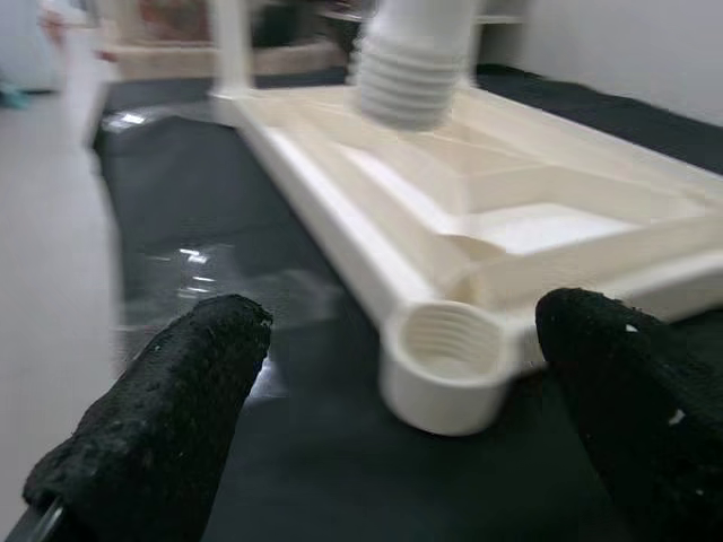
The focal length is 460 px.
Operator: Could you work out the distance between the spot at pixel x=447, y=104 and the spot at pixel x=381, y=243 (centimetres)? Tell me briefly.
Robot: The distance is about 10.1 cm.
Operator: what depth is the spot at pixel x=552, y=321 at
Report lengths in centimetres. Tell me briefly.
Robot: Maybe 9.6 cm.
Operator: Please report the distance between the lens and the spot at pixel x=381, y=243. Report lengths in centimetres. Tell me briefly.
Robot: I'd estimate 29.1 cm.
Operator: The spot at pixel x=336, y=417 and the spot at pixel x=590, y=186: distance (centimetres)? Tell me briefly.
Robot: My estimate is 28.1 cm.
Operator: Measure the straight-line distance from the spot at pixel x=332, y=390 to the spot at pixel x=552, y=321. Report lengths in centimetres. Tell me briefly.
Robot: Around 15.9 cm, point to point.
